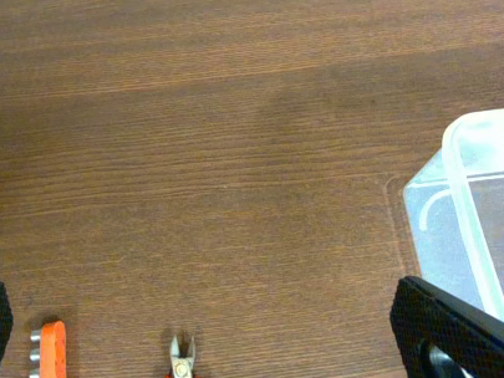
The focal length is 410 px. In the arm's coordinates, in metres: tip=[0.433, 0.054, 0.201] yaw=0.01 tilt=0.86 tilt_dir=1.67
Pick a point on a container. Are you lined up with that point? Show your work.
Container: pixel (503, 195)
Where the gripper would land if it went straight down: (233, 317)
Error right in the picture ≈ 0.203 m
Error up in the picture ≈ 0.084 m
Picture right, in the arm's axes = (cos(yaw), sin(yaw)) = (cos(0.01), sin(0.01)) = (1.000, 0.010)
Picture up, in the arm's axes = (-sin(yaw), cos(yaw)) = (-0.010, 1.000)
Move = error right · picture right + error up · picture up = 0.203 · (1.000, 0.010) + 0.084 · (-0.010, 1.000) = (0.202, 0.086) m
Target = tip + move = (0.433, 0.054) + (0.202, 0.086) = (0.635, 0.140) m
Length of the move = √(0.202² + 0.086²) = 0.220 m
Lined up (within 0.02 m)? 0.220 ≥ 0.02, so no
